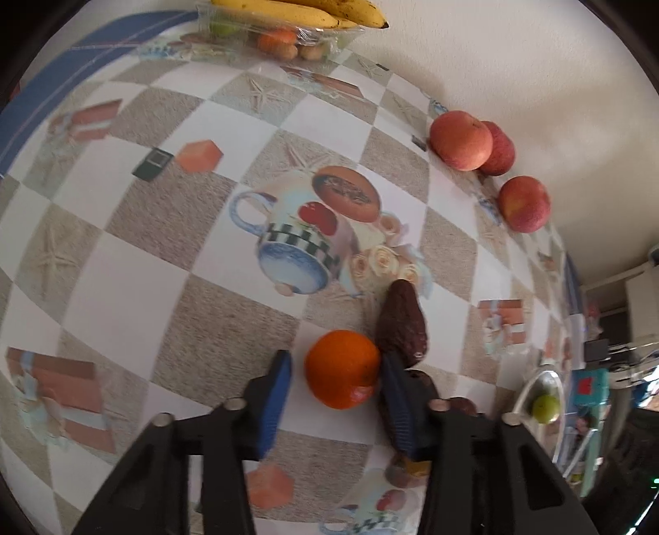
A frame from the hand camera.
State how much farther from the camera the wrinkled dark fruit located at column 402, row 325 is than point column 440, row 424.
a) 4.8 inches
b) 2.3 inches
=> b
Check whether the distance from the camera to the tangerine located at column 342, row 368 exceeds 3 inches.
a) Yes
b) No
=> a
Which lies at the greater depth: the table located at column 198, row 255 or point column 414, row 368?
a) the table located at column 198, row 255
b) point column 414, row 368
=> b
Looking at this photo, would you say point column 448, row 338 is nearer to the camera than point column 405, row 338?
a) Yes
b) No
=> b
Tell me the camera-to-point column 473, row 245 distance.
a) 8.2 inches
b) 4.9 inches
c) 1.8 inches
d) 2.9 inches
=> a
